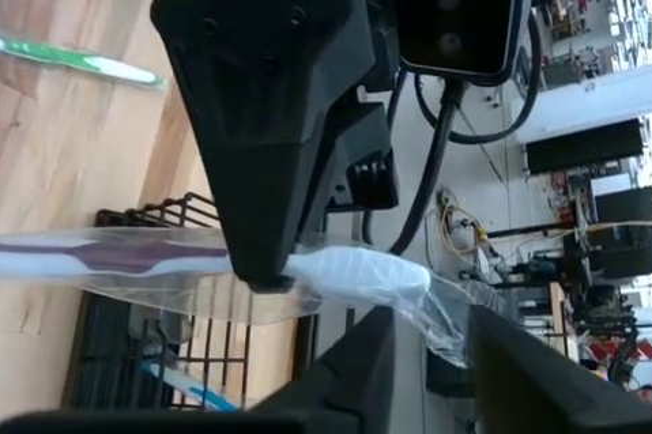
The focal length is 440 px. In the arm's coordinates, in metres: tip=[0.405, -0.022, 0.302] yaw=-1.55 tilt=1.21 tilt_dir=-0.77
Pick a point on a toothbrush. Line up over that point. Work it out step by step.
Toothbrush: at (37, 52)
Going straight down, the gripper lands: left of the picture
Offset right in the picture ≈ 0.001 m
Offset up in the picture ≈ 0.226 m
Picture right, in the arm's axes = (cos(yaw), sin(yaw)) = (cos(-1.55), sin(-1.55)) = (0.021, -1.000)
Picture up, in the arm's axes = (-sin(yaw), cos(yaw)) = (1.000, 0.021)
Move = offset right × picture right + offset up × picture up = 0.001 × (0.021, -1.000) + 0.226 × (1.000, 0.021) = (0.226, 0.004) m
New position = tip + move = (0.405, -0.022) + (0.226, 0.004) = (0.631, -0.018) m
Length of the move = √(0.226² + 0.004²) = 0.226 m
Lined up before the move (within 0.02 m)? 0.226 ≥ 0.02, so no
